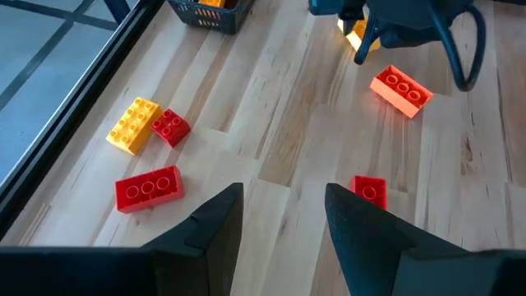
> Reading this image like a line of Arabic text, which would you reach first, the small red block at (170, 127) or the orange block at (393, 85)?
the orange block
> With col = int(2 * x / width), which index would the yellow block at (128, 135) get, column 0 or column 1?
column 0
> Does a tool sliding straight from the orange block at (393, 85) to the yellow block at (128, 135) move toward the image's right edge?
no
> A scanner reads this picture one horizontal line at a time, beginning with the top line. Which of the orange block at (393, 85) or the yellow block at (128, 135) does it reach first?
the orange block
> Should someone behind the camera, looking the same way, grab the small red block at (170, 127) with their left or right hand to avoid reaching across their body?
left
